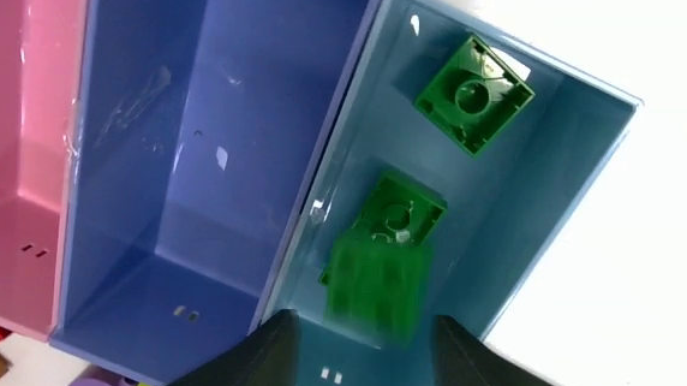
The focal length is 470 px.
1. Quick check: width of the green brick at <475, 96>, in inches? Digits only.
1.2
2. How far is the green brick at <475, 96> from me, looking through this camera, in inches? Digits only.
6.9
